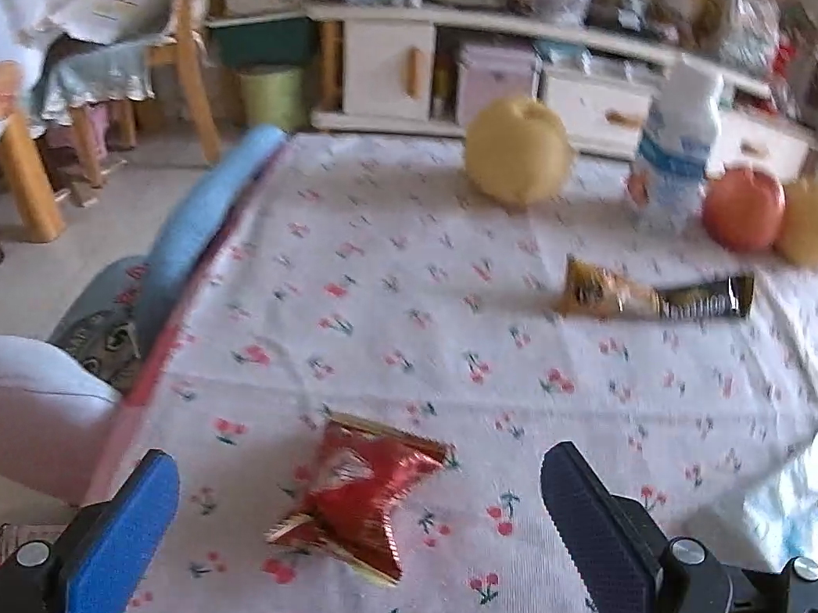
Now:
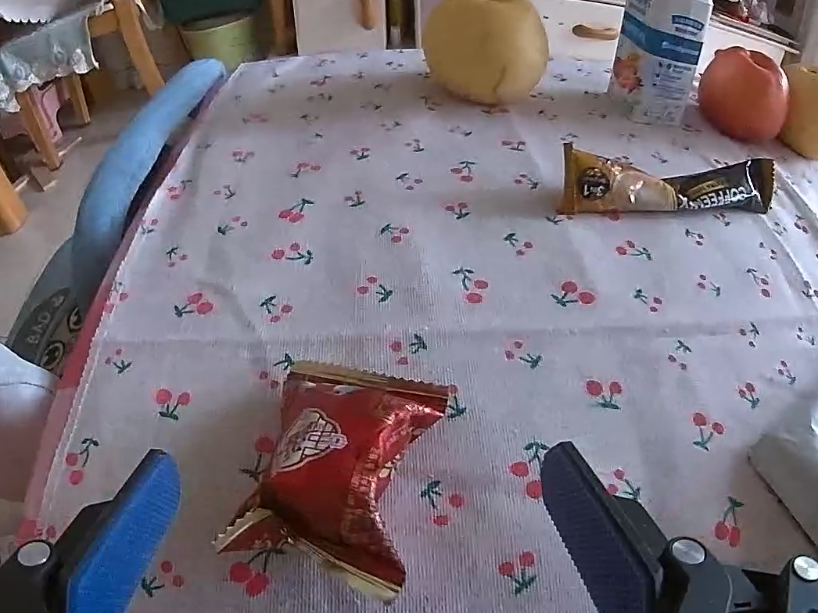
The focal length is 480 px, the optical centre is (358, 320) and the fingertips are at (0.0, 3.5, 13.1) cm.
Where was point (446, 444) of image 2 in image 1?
[441, 487]
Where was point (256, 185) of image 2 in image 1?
[309, 258]
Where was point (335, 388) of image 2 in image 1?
[364, 435]
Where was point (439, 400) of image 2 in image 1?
[440, 454]
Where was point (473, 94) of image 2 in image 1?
[500, 196]
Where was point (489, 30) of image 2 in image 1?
[520, 144]
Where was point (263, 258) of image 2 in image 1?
[311, 324]
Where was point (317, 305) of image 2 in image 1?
[353, 369]
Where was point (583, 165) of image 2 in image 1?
[581, 275]
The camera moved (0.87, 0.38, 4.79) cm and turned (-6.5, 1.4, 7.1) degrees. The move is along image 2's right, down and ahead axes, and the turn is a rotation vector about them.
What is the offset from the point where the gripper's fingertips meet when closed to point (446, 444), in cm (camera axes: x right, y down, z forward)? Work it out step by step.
Match in image 1: (441, 487)
Lens distortion: too large to triangulate
Estimated depth ≈ 14.3 cm
Right of the camera = (x - centre x) * depth / focal length = (446 - 358) * 14.3 / 480 = 2.6 cm
Down from the camera = (y - centre y) * depth / focal length = (444 - 320) * 14.3 / 480 = 3.7 cm
Offset = (right, down, depth) - fingertips = (2.6, 3.7, 14.3) - (0.0, 3.5, 13.1) = (2.6, 0.2, 1.2) cm
Is that point where the fingertips would close? maybe
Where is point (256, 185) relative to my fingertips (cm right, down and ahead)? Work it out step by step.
Match in image 1: (309, 258)
Lens distortion: too large to triangulate
Estimated depth ≈ 23.4 cm
Right of the camera ≈ -5.2 cm
Down from the camera ≈ -6.9 cm
Offset = (right, down, depth) - fingertips = (-5.2, -6.9, 23.4) - (0.0, 3.5, 13.1) = (-5.2, -10.4, 10.3) cm
Is that point where the fingertips would close? no
